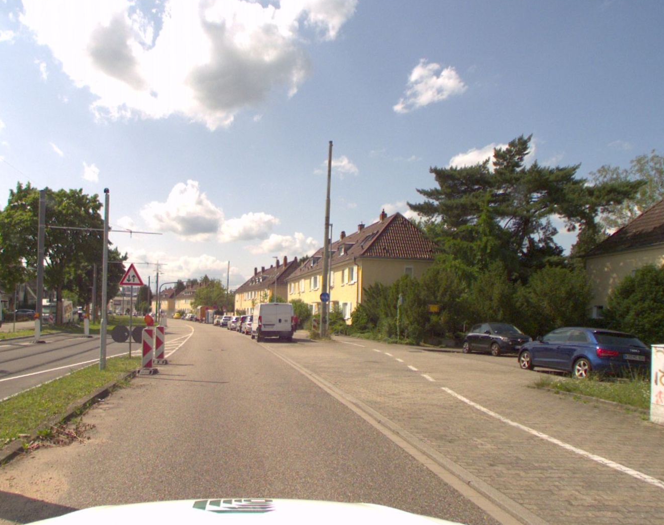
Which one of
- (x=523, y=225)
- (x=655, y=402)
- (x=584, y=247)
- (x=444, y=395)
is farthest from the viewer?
(x=584, y=247)

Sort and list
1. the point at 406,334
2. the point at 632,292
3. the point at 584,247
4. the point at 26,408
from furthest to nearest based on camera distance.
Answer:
the point at 584,247, the point at 632,292, the point at 406,334, the point at 26,408

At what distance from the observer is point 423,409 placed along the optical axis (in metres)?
8.17

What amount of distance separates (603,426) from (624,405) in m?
1.66

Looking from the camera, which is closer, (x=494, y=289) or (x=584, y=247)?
(x=494, y=289)

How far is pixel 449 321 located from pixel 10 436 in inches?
1035

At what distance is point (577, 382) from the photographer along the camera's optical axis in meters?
10.6

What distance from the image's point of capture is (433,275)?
29744 mm

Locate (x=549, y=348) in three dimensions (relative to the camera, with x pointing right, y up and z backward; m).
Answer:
(5.91, -2.49, -15.38)

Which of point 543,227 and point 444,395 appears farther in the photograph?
point 543,227

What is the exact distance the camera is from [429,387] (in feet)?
35.3

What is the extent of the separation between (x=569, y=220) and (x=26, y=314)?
63.7 m

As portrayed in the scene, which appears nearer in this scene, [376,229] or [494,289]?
[494,289]

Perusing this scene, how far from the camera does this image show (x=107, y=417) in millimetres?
6532

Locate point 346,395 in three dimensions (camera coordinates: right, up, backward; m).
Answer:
(0.21, -2.46, -9.23)

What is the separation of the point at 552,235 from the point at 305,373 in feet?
92.7

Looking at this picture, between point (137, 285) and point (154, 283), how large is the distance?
336 centimetres

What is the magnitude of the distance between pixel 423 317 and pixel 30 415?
997 inches

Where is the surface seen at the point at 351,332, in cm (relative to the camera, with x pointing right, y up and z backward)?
(107, -483, -3480)

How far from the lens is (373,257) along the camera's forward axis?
3979 centimetres

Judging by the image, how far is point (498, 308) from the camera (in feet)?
98.9

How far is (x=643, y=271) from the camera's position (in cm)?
3121

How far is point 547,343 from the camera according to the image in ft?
51.0
